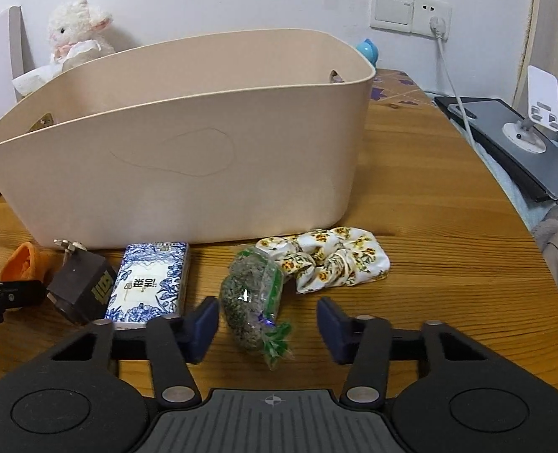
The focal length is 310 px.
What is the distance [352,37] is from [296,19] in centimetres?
11.4

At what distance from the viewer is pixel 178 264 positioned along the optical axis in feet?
0.620

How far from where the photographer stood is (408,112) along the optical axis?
0.393 metres

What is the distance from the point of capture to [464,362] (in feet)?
0.203

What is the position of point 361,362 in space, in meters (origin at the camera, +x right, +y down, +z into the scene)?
(0.020, 0.033, 0.069)

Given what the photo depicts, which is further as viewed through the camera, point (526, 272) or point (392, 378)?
point (526, 272)

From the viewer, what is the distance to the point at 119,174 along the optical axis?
0.540 ft

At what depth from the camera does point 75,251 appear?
185 millimetres

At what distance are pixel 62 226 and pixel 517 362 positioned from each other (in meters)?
0.333

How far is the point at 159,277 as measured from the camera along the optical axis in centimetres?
18.0

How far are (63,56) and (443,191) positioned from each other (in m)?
0.646

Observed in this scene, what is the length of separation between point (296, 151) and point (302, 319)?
9.8 cm

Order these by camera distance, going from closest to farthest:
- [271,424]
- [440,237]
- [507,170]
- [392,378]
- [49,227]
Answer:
1. [271,424]
2. [392,378]
3. [49,227]
4. [440,237]
5. [507,170]

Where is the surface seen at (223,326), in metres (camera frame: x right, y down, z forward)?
(-0.033, 0.060, 0.178)

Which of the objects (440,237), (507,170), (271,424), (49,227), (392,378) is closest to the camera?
(271,424)

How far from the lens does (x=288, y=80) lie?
0.310m

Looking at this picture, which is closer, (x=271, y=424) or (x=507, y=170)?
(x=271, y=424)

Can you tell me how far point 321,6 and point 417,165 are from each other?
0.393m

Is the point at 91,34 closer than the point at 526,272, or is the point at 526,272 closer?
the point at 526,272

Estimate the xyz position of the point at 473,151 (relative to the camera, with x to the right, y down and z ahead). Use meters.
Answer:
(0.238, -0.092, 0.322)

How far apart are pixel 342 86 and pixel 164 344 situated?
0.136 m

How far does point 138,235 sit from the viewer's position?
20.3 cm

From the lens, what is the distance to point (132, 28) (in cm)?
49.3
